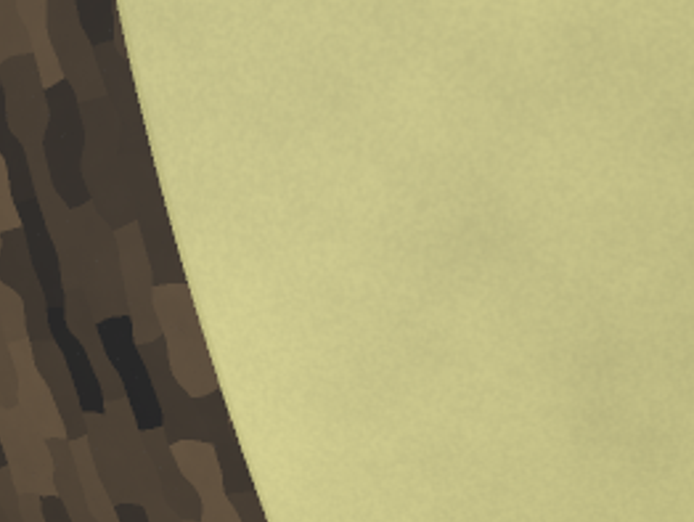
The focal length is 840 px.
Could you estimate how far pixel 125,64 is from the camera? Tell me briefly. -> 98.5 centimeters, roughly.
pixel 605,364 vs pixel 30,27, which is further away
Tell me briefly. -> Probably pixel 30,27.
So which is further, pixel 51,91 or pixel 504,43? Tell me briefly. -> Pixel 51,91, I'd say.
